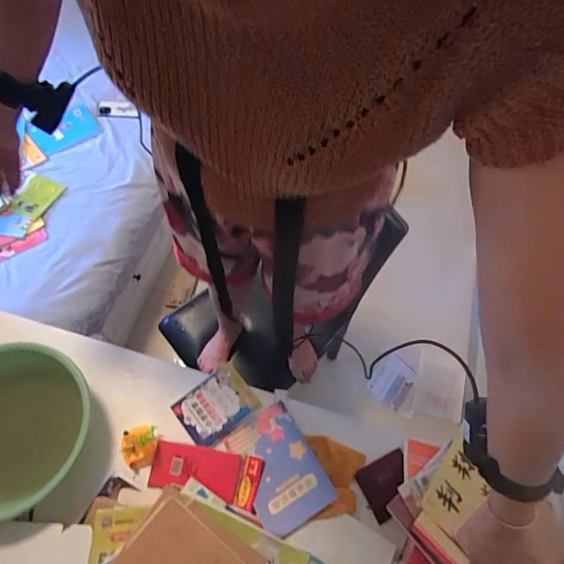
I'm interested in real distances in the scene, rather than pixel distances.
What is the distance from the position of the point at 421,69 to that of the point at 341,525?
72.7cm

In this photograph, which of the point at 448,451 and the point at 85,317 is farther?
the point at 85,317

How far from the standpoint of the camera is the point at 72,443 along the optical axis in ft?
2.354

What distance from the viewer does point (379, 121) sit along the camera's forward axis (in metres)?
0.230

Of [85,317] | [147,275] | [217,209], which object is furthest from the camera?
[147,275]

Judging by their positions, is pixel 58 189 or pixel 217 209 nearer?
pixel 217 209

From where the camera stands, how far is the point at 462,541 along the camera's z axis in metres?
0.660

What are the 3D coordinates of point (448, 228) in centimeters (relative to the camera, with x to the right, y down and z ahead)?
(66.6, -21.3, 161.1)

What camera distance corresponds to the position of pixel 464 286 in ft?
5.401

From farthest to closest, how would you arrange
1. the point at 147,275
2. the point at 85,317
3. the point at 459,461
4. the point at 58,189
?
the point at 147,275, the point at 58,189, the point at 85,317, the point at 459,461

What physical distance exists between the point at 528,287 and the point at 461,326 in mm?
1487

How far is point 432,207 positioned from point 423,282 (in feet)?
0.964

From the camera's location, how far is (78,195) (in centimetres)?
133.3

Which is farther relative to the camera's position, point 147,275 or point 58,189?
point 147,275

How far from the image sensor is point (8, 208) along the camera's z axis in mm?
1269

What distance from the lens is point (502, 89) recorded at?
176mm

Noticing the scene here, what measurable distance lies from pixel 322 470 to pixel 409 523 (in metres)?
0.163

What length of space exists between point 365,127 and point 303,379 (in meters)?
0.956

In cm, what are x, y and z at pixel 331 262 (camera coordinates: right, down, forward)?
(6.9, -2.7, 56.9)

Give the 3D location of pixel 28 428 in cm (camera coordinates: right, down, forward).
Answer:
(-44.9, 25.9, 71.3)

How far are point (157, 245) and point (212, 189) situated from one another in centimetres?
120.7

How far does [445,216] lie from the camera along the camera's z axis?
1.587 meters

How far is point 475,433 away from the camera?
0.428m
